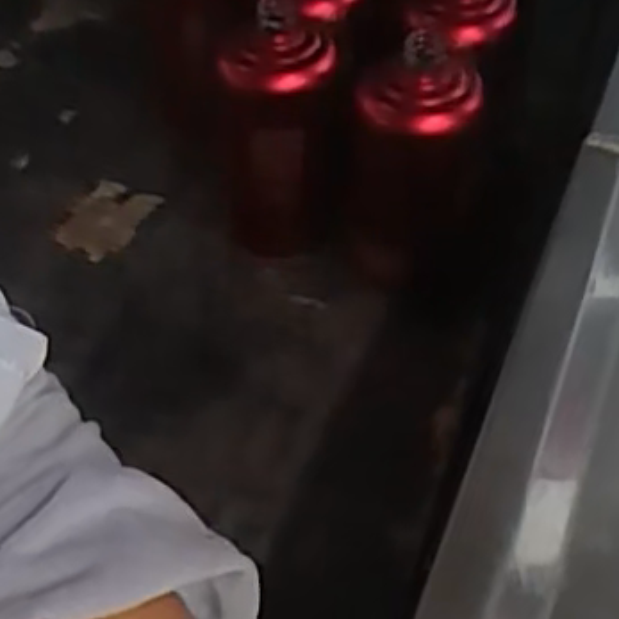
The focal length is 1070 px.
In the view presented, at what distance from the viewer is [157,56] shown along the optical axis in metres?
0.84

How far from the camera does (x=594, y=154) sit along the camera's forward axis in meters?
0.56

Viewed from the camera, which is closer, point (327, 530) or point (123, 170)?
point (327, 530)

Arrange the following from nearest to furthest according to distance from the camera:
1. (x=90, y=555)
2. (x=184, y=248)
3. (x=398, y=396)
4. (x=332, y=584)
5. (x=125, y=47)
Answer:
1. (x=90, y=555)
2. (x=332, y=584)
3. (x=398, y=396)
4. (x=184, y=248)
5. (x=125, y=47)

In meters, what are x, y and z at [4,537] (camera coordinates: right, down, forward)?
(-0.090, 0.067, 0.318)

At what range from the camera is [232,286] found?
0.75m

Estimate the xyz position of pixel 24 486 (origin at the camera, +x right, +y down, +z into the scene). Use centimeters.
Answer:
(-8.7, 5.4, 33.1)

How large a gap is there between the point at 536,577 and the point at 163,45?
1.788ft

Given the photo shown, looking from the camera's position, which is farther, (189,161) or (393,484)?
(189,161)

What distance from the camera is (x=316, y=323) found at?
2.393 ft

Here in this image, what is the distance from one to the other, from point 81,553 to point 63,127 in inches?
25.31

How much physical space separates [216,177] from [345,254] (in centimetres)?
10.8

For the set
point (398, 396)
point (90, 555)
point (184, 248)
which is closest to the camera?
point (90, 555)

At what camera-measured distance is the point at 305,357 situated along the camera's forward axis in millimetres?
709

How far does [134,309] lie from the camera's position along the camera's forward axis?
2.468 ft

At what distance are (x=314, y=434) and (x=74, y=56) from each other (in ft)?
1.48

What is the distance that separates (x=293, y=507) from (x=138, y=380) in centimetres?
13.9

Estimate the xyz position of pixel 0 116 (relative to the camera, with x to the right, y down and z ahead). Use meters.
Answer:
(-0.269, -0.168, 0.929)

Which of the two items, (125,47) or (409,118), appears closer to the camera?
(409,118)

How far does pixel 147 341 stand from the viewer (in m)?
0.72

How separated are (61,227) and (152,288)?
9.8cm

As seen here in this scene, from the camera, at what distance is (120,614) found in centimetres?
31.6

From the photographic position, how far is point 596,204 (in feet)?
1.74
